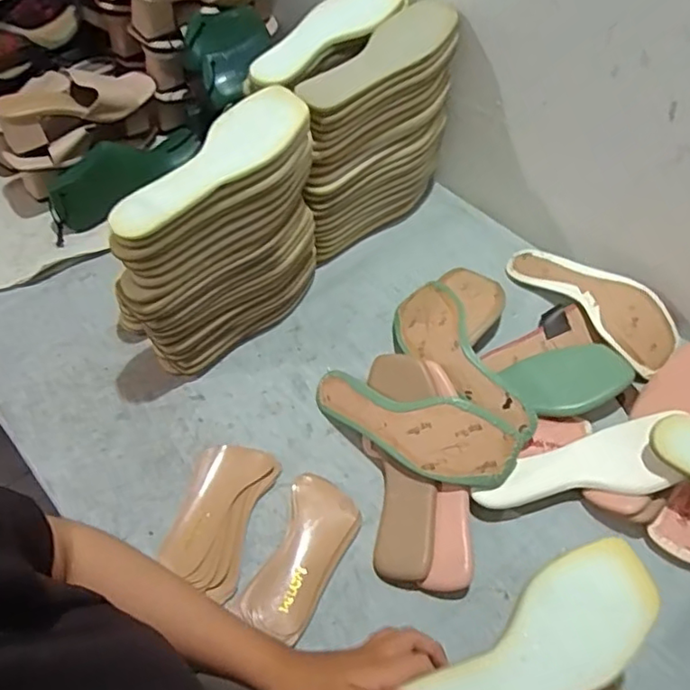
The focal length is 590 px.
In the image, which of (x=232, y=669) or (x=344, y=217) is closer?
(x=232, y=669)

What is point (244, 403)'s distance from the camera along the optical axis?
70.1 cm

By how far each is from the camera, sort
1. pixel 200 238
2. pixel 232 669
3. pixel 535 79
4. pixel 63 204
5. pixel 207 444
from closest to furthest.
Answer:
1. pixel 232 669
2. pixel 200 238
3. pixel 207 444
4. pixel 535 79
5. pixel 63 204

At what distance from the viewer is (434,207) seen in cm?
90.5

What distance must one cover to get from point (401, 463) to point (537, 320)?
0.904 feet

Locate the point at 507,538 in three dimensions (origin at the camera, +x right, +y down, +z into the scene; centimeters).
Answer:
(16.4, 20.0, 61.5)

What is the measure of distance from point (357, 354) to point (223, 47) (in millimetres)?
496

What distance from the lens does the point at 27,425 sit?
0.652 metres

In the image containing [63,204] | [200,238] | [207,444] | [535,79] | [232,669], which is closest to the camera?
[232,669]

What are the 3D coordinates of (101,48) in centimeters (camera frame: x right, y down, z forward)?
(-40.9, -49.4, 98.4)

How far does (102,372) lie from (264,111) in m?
0.365

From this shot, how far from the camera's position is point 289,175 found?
0.631 metres

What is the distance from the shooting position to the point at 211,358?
0.723 m

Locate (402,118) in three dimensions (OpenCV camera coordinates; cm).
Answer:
(6.7, -27.4, 75.4)

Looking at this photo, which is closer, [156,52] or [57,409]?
[57,409]

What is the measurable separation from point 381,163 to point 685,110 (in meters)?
0.320

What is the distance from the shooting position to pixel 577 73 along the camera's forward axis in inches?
27.22

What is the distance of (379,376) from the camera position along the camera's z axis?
2.204 ft

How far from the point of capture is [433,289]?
2.482 feet

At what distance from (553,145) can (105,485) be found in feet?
2.155

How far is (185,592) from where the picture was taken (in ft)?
1.427

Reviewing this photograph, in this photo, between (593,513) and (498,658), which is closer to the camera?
(498,658)

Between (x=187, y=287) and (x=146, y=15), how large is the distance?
465 millimetres
